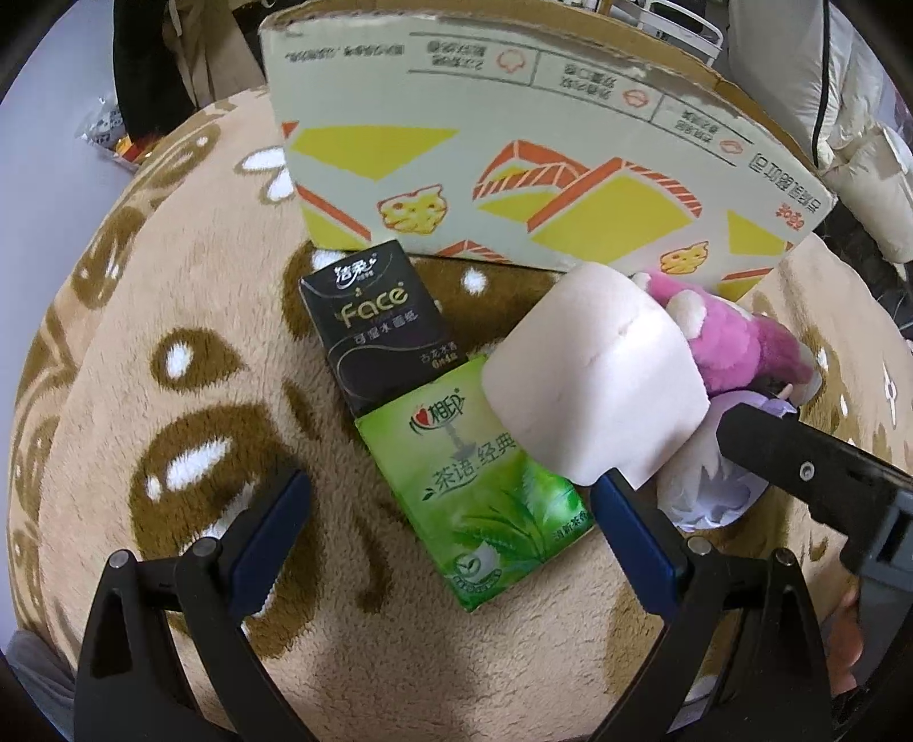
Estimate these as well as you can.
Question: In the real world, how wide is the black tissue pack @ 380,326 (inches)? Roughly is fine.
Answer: That'd be about 2 inches.

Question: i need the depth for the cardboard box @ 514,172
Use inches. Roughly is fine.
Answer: Its depth is about 4 inches.

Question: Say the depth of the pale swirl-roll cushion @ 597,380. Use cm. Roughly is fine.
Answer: Its depth is about 9 centimeters.

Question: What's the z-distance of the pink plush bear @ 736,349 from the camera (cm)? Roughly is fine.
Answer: Roughly 11 centimeters from the viewpoint.

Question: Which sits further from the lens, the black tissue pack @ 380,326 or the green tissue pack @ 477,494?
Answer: Looks like the black tissue pack.

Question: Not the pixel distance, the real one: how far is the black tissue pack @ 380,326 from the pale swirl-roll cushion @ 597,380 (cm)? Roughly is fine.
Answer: Approximately 8 centimeters.

